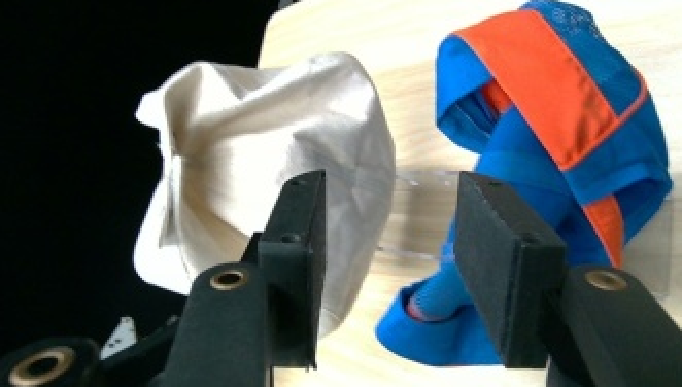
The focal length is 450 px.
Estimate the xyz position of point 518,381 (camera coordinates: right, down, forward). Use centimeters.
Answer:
(13.1, 13.9, 33.0)

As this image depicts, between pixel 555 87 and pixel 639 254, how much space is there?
16.1 cm

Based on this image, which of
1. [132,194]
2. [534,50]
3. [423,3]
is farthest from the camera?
[132,194]

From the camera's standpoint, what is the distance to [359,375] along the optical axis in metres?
0.44

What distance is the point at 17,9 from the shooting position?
3.519ft

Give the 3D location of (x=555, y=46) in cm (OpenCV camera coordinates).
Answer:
(9.8, -6.7, 19.9)

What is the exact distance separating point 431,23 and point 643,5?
198 mm

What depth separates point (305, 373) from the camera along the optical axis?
0.50m

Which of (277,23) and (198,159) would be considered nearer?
(198,159)

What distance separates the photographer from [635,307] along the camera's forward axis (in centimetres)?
6.2

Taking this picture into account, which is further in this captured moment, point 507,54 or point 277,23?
point 277,23

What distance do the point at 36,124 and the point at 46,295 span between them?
0.43 meters

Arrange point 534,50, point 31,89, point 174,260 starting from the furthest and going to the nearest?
1. point 31,89
2. point 174,260
3. point 534,50

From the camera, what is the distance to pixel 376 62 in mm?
509

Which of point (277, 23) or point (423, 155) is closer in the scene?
point (423, 155)

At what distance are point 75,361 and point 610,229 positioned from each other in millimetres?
201

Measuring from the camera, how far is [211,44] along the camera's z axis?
56.45 inches

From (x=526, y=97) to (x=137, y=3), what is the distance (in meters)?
1.36

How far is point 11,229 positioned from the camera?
1097mm

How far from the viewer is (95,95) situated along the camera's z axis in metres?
1.21

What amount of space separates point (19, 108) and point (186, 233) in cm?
110.7

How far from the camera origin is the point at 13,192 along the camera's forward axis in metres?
1.10

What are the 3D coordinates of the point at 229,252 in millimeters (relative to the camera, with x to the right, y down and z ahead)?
(-65, 34, 267)
